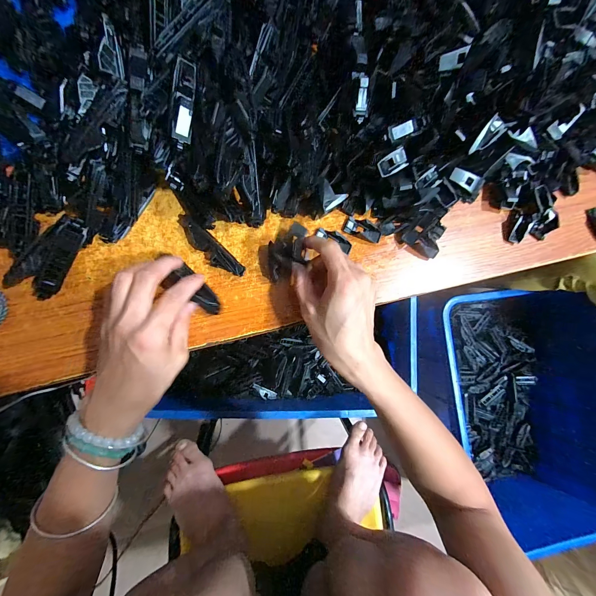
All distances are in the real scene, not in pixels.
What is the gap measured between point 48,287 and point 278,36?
0.319 m

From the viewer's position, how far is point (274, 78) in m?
0.258

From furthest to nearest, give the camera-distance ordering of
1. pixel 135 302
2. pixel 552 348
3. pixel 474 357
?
pixel 552 348 > pixel 474 357 > pixel 135 302

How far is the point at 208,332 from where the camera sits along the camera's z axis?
28.2 centimetres

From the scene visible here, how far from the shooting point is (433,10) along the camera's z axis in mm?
263

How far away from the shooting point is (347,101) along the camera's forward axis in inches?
11.23

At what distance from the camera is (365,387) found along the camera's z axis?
25.0cm

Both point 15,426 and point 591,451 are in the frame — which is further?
point 591,451

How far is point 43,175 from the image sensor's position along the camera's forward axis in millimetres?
258

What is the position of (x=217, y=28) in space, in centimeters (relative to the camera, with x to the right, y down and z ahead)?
(-7.3, -24.5, 25.2)

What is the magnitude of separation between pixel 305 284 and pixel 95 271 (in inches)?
8.30

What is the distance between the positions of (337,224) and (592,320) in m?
0.790

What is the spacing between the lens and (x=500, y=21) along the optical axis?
0.863ft

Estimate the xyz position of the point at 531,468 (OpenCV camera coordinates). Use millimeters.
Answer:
(701, 512, 830)

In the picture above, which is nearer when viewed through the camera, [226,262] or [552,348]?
[226,262]

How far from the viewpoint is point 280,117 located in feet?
0.860

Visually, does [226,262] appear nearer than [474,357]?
Yes

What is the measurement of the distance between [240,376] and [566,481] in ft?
3.110

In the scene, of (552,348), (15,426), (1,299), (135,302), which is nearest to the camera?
(135,302)

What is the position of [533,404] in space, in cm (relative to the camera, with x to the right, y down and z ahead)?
(72.0, 32.5, 84.4)

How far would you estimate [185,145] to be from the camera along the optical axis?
0.784 feet

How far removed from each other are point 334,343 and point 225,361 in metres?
0.445

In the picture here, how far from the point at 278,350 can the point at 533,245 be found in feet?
1.597
